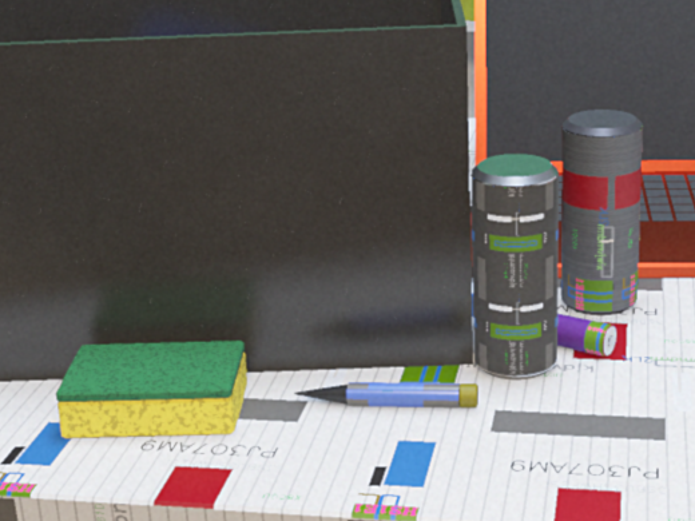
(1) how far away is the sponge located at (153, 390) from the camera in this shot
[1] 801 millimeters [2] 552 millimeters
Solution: 1
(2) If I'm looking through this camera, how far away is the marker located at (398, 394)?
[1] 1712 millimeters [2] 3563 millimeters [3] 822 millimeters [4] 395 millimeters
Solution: 3
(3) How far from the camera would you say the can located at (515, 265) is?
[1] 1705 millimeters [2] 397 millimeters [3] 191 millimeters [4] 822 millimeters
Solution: 4
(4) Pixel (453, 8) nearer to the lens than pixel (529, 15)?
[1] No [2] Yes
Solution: 2
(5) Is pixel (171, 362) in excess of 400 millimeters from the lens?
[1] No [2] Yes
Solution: 2
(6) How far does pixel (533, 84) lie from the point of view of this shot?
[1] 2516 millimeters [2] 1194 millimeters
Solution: 2
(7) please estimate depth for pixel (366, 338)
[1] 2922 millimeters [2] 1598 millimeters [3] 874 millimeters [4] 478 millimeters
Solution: 3
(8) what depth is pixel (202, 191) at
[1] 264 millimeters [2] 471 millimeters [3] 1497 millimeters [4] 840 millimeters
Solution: 4
